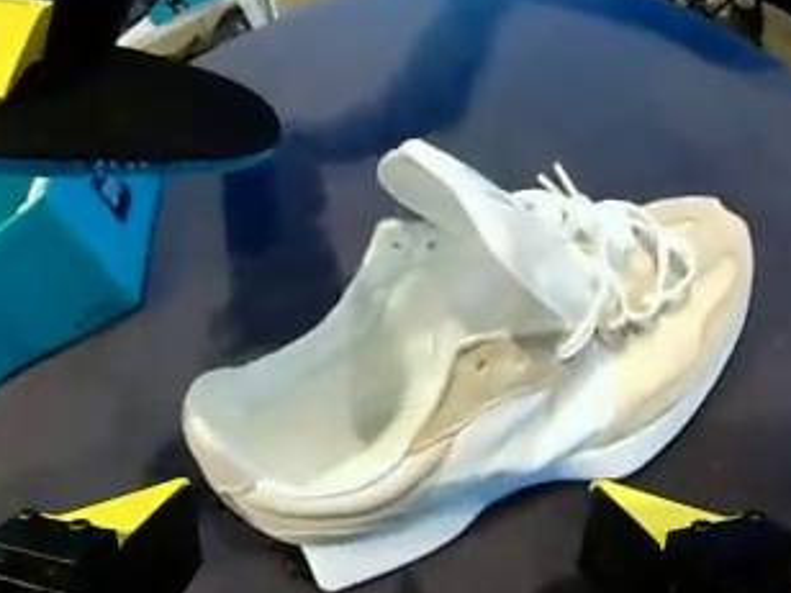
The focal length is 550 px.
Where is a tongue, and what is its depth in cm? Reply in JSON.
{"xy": [509, 245], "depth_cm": 15.0}
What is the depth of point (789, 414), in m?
0.216
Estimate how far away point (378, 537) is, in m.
0.222
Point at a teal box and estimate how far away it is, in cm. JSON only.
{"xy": [6, 283], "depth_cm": 38.8}
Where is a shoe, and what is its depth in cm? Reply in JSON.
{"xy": [527, 337], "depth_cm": 18.2}
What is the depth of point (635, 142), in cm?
38.0
